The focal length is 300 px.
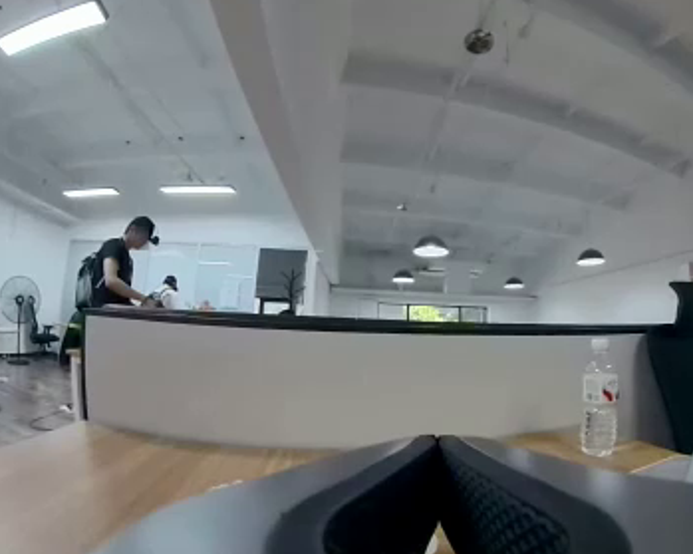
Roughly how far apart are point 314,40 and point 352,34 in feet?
3.318

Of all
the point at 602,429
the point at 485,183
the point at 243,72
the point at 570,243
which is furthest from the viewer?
the point at 570,243

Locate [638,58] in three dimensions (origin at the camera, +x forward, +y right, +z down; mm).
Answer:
(1539, 2440, -2111)

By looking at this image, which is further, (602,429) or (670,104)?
(670,104)

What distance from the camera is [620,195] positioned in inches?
145.96

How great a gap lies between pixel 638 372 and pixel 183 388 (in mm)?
1133

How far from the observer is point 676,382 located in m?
0.456

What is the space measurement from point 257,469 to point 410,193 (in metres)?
4.783

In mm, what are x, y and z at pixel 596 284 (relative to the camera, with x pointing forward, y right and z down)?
(4189, 4480, 98)

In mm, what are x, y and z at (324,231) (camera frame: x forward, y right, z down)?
(4446, -325, -662)

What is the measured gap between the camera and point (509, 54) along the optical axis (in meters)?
2.226

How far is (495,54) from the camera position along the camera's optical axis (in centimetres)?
230.1

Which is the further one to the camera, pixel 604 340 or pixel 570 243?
pixel 570 243

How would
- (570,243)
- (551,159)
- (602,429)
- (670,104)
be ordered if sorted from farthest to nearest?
(570,243)
(551,159)
(670,104)
(602,429)

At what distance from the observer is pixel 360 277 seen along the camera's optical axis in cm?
586.8

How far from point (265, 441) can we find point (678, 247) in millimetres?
5737

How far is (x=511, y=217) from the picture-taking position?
484.9 centimetres

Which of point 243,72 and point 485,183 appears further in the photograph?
point 485,183

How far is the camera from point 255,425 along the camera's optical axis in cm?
57.3

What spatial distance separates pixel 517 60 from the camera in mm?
2278

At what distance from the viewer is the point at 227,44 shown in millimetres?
1164

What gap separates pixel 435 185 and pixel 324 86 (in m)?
2.560

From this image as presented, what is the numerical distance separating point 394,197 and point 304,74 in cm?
331.1
